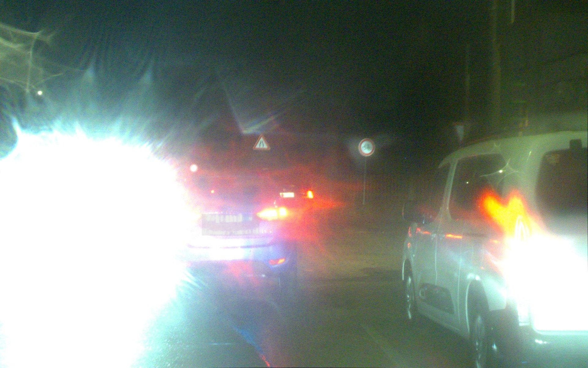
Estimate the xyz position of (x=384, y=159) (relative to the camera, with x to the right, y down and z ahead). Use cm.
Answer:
(318, -70, 3608)

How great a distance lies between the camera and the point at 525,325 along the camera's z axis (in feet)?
20.6

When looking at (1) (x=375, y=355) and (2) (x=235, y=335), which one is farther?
(2) (x=235, y=335)

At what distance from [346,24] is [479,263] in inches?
1124

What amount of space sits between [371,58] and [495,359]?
28.8 m

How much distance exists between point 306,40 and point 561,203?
30.5 meters

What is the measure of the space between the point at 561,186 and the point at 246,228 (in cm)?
654

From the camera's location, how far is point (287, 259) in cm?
1253

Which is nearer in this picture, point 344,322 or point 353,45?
point 344,322

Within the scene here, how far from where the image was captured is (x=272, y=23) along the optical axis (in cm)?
3696

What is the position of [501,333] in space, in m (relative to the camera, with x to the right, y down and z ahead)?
(1.24, 0.90, 6.23)

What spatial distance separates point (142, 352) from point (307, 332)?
2769 millimetres

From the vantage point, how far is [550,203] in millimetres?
6308

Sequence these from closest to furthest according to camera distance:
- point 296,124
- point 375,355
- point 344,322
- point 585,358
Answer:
1. point 585,358
2. point 375,355
3. point 344,322
4. point 296,124

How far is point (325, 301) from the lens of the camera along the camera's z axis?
12.5 meters

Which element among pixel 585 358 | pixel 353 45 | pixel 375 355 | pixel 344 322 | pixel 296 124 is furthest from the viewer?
pixel 296 124

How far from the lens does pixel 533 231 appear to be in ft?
20.7

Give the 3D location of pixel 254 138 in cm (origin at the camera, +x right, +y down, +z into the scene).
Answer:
(-179, -196, 4976)

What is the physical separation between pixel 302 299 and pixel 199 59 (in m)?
30.3

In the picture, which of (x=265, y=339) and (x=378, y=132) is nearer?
(x=265, y=339)

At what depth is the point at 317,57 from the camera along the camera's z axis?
3612 cm

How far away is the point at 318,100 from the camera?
4290 cm

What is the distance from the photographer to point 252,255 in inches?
492
